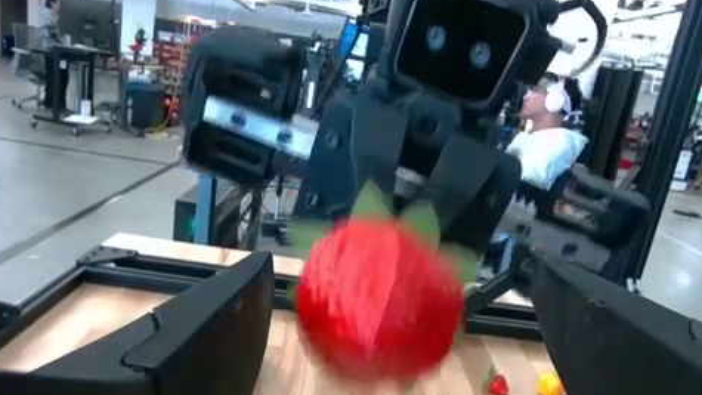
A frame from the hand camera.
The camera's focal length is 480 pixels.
Query: What depth does the camera see the spot at pixel (148, 52) at?
Result: 5323 mm
Query: Compare the spot at pixel (102, 207) with the spot at pixel (444, 156): which one is closer to the camera?
Result: the spot at pixel (444, 156)
Query: Measure the spot at pixel (314, 292) to the spot at pixel (476, 42), straight line.
Result: 133 mm
Query: How distant is the spot at pixel (330, 209) from the spot at pixel (648, 366)?
Result: 128 mm
Query: Between the spot at pixel (648, 366) and the spot at pixel (476, 42), what's closest to the camera?
Result: the spot at pixel (648, 366)
Query: quick check: the spot at pixel (314, 292) or the spot at pixel (330, 209) closer to cam?
Result: the spot at pixel (314, 292)
